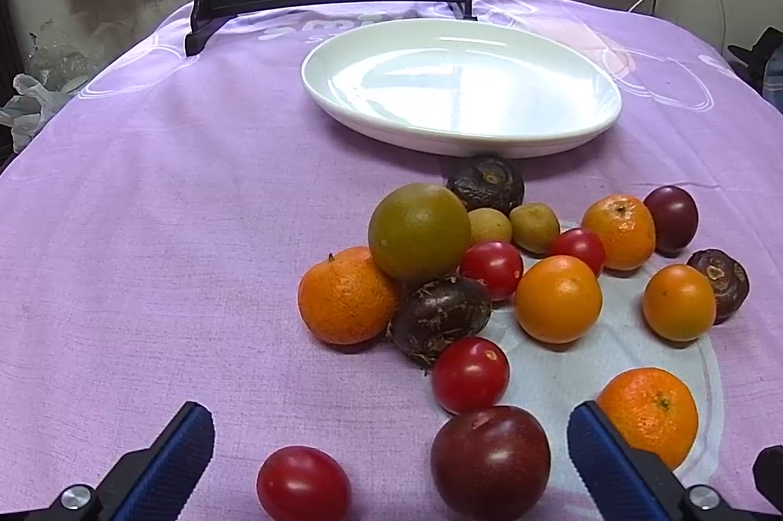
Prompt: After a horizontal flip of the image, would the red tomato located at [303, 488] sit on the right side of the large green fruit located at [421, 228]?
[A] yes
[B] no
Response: A

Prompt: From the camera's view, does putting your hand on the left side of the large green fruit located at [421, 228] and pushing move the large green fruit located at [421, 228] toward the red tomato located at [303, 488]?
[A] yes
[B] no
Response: B

